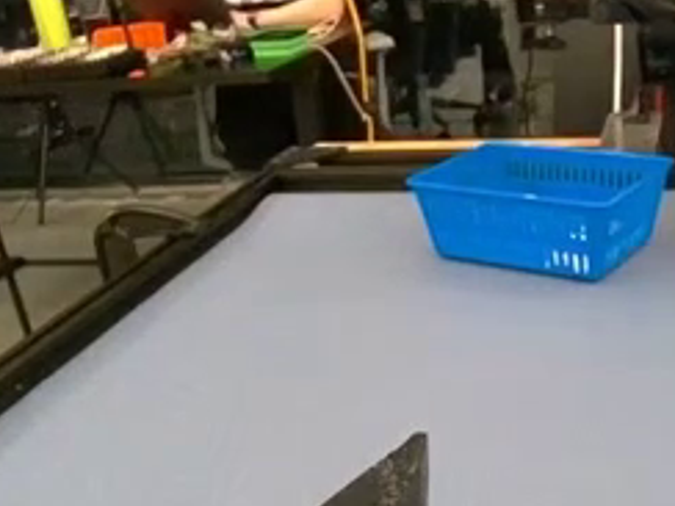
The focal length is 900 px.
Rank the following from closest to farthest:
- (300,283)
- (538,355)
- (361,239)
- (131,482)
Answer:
(131,482) → (538,355) → (300,283) → (361,239)

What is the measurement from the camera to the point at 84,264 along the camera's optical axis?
3.095 metres

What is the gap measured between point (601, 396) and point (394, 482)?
1.194ft

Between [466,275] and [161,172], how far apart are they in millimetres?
3394

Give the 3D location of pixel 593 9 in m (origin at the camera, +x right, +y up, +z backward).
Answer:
(0.158, 0.150, -0.543)

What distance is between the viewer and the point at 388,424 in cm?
42.7

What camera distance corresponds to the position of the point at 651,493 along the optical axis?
1.143 feet

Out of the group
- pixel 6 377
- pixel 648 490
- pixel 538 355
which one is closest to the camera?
pixel 648 490

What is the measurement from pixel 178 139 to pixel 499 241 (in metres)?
3.333

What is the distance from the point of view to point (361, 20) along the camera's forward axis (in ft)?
7.877

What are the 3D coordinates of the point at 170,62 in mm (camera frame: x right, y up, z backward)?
(-372, 435, -2175)

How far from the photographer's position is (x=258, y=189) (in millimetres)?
788

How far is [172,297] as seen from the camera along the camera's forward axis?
0.617 metres

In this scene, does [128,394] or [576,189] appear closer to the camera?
[128,394]

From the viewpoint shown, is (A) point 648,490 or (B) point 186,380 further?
(B) point 186,380

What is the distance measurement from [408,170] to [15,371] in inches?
15.14

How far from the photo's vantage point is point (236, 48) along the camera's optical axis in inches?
87.24

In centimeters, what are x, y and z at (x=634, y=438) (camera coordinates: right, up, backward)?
(13.4, -8.4, -38.6)

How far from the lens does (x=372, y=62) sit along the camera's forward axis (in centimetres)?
249.4

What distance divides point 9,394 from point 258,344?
0.133 m

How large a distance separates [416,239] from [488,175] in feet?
0.267

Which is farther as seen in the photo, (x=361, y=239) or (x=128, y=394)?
(x=361, y=239)

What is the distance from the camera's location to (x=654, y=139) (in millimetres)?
750
